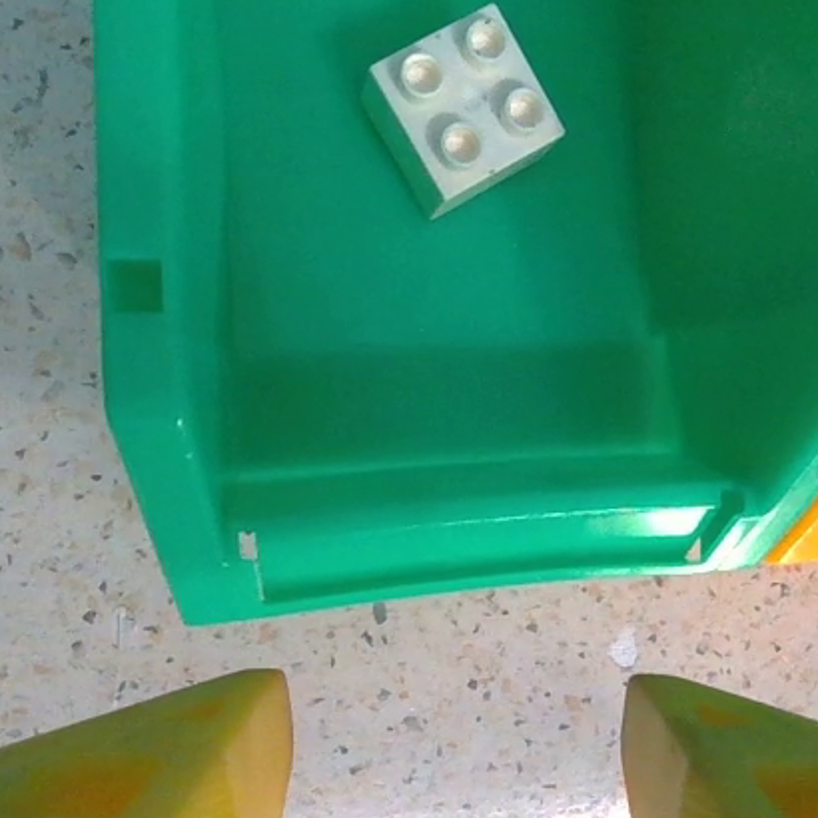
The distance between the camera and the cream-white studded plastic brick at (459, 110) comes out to 16.3 centimetres.
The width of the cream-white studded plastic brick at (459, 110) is 3.5 centimetres.
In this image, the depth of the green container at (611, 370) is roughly 19.1 centimetres.
